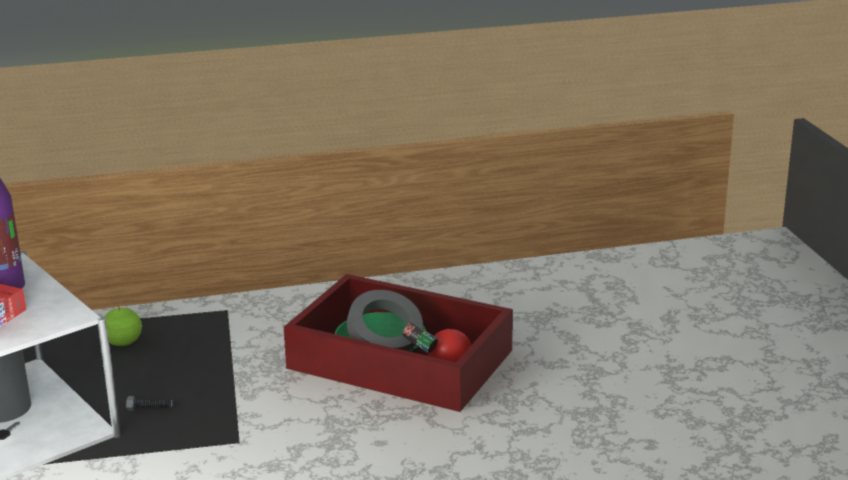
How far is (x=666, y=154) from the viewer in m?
2.726

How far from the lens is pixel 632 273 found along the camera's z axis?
92.49 inches

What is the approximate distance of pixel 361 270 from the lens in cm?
267.2

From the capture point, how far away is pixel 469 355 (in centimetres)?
194.9

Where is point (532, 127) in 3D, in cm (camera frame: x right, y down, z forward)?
(44.7, -46.4, 544.3)

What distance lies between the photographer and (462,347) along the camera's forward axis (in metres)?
2.007

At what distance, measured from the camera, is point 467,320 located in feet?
6.921

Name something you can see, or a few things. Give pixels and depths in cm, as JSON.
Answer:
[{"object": "battery", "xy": [420, 337], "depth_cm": 199.5}]

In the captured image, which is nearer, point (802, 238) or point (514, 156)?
point (802, 238)

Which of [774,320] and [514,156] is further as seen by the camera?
[514,156]

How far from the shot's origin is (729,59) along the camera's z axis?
6.232 meters

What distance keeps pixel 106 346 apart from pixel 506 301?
722 millimetres

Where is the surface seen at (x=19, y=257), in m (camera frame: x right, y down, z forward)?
(-0.580, 0.025, 1.894)

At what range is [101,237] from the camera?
2.513 meters

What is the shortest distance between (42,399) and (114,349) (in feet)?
0.575

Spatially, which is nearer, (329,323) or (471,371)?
(471,371)

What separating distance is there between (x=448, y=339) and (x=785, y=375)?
1.711 feet

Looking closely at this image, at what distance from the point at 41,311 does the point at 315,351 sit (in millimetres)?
417
